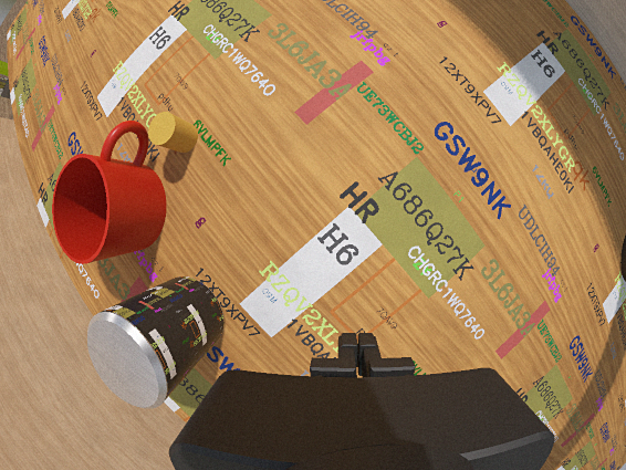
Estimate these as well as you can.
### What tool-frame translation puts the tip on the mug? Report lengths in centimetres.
Left by 17 centimetres, up by 9 centimetres and forward by 3 centimetres.

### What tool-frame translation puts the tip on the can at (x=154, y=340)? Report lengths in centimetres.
Left by 12 centimetres, down by 0 centimetres and back by 1 centimetre.

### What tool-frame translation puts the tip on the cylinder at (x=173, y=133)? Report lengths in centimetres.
Left by 14 centimetres, up by 14 centimetres and forward by 5 centimetres.

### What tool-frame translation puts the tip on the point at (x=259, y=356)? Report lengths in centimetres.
Left by 9 centimetres, down by 6 centimetres and forward by 9 centimetres.

